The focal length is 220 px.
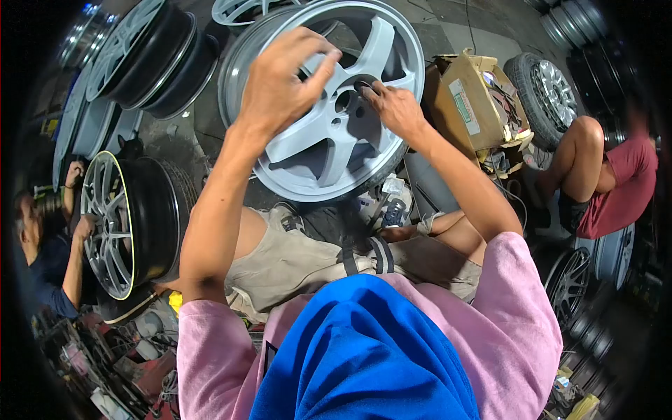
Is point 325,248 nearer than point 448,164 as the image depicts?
No

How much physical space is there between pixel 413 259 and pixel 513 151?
22.75 inches

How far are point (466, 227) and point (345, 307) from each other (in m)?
0.340

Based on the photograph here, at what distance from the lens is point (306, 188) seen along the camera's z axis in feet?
1.622

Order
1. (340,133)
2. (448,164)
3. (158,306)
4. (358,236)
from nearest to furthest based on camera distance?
1. (448,164)
2. (340,133)
3. (358,236)
4. (158,306)

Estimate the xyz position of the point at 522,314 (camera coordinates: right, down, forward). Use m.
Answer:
(0.197, 0.105, 0.153)

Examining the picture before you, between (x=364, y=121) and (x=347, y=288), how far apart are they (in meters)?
0.373

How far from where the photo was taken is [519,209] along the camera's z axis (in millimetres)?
733

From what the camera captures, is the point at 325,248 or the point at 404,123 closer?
the point at 404,123

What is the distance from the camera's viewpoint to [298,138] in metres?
0.356

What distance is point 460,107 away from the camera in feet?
1.790

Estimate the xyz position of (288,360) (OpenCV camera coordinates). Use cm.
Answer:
(-5.7, 15.1, 18.6)

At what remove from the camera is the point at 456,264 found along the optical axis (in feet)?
1.351

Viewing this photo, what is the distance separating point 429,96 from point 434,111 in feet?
0.198

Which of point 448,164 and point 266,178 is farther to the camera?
point 266,178

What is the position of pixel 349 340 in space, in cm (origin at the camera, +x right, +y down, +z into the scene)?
(0.7, 11.7, 18.3)

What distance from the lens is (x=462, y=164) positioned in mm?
304

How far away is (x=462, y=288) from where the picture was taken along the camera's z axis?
43.8cm

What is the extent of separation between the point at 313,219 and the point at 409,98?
53.6cm

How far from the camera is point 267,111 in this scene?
0.189 meters

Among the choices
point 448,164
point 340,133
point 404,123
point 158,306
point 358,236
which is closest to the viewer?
point 448,164

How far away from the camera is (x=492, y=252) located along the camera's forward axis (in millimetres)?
249

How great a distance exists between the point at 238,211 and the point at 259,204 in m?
0.540
